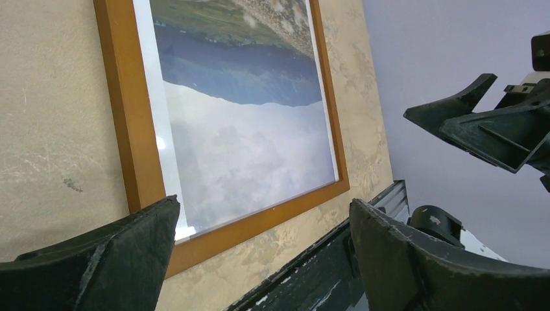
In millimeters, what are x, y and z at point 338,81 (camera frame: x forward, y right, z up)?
(519, 110, 142)

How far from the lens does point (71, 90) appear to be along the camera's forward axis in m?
0.183

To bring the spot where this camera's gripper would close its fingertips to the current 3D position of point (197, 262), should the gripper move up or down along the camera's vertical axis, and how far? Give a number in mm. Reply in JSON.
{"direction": "down", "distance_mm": 59}

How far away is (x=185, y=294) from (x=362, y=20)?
27.09 inches

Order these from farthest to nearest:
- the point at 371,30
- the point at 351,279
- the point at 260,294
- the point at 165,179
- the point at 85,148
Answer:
the point at 371,30 > the point at 351,279 > the point at 260,294 > the point at 165,179 > the point at 85,148

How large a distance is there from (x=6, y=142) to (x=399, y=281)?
0.210 metres

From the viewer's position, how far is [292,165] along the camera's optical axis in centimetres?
35.2

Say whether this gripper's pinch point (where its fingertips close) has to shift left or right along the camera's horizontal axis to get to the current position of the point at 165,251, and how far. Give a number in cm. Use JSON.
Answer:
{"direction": "left", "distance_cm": 4.4}

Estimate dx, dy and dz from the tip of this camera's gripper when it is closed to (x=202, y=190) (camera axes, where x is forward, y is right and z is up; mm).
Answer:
(94, -59, -4)

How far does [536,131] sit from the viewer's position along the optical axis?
10.39 inches

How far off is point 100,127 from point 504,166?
0.355 meters

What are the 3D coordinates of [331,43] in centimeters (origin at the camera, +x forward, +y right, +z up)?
(51.9, 9.8, 21.5)

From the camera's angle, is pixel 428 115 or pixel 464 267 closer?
pixel 464 267

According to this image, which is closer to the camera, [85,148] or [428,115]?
[85,148]

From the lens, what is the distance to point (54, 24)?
181 millimetres

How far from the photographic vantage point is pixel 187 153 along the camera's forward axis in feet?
0.773

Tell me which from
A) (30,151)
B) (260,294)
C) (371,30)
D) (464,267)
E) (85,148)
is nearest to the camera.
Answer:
(464,267)

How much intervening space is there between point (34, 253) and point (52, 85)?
0.146 meters

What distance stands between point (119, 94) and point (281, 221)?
19.9 cm

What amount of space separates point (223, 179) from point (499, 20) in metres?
0.703

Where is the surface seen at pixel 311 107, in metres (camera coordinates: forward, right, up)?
(0.405, 0.047, 0.074)

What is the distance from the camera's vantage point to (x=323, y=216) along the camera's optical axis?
1.379ft

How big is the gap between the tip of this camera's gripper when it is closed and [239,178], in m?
0.134

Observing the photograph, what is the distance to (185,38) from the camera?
0.812 ft

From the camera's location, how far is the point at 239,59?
29.8 cm

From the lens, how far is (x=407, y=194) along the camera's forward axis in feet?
2.532

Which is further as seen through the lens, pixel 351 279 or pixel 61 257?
pixel 351 279
